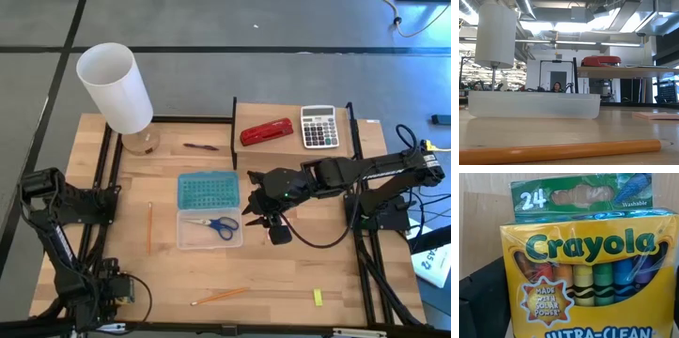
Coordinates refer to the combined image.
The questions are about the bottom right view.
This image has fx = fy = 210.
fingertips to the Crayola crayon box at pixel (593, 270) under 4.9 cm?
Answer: yes
